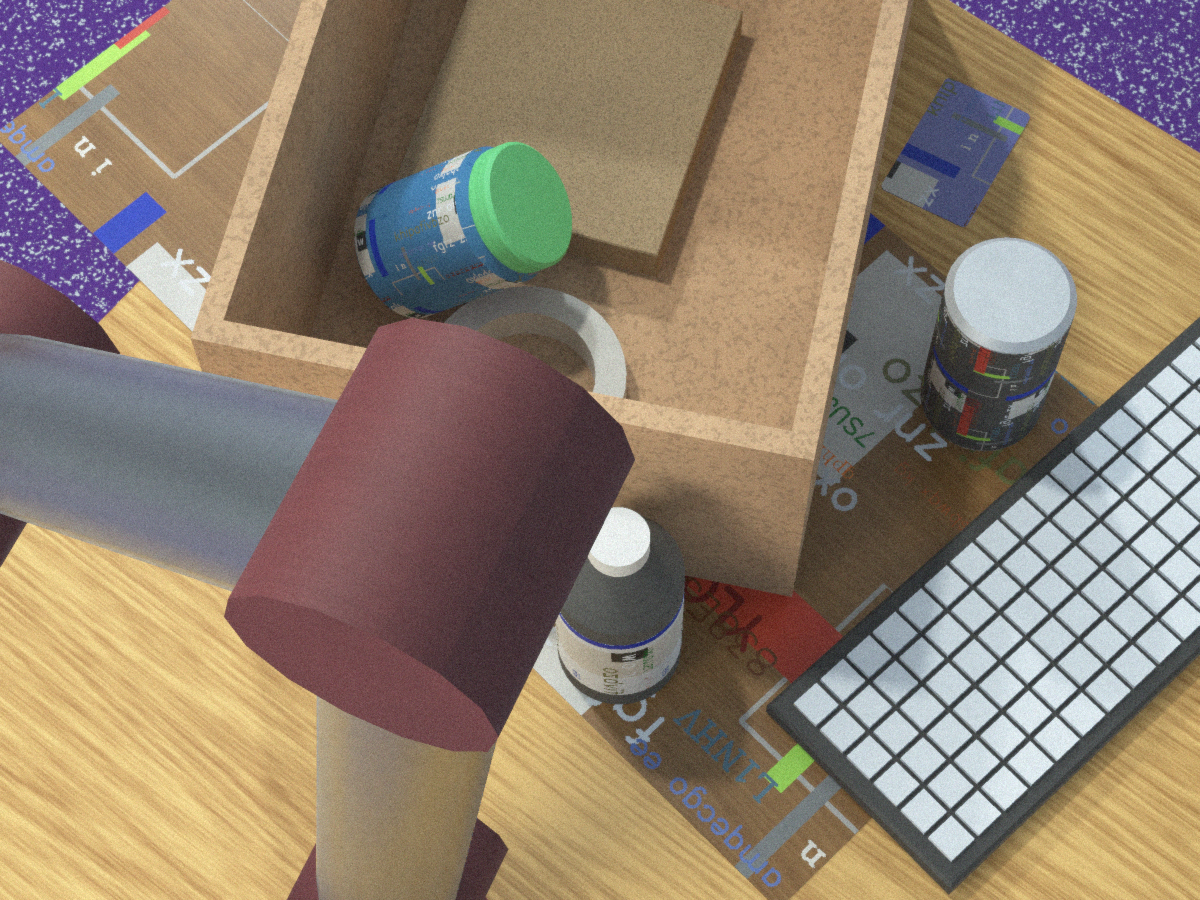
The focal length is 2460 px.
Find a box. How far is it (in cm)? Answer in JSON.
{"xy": [587, 106], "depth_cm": 138.6}
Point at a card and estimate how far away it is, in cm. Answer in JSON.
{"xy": [955, 152], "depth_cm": 140.2}
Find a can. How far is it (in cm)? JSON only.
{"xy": [997, 343], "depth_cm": 121.4}
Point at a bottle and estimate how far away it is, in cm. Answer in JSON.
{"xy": [624, 612], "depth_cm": 116.6}
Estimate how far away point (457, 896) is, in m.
1.032
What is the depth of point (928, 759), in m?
1.231
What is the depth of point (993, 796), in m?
1.223
